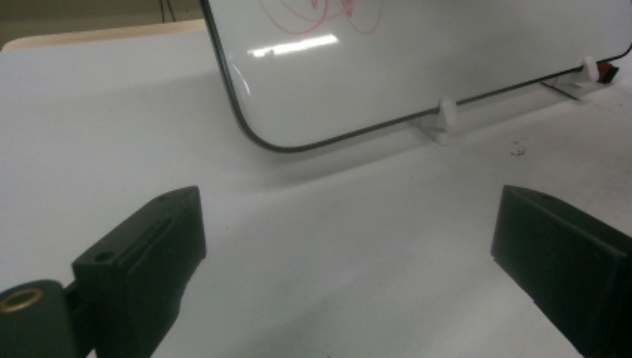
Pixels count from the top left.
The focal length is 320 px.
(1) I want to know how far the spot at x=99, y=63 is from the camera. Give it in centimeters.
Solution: 29.9 cm
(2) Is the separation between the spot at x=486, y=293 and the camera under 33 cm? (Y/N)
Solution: Y
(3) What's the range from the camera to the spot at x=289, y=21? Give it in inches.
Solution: 7.3 in
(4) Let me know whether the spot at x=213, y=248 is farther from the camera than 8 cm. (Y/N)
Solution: Y
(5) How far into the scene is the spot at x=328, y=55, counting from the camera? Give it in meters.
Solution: 0.194 m
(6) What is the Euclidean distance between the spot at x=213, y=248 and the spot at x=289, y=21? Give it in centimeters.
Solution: 13.4 cm
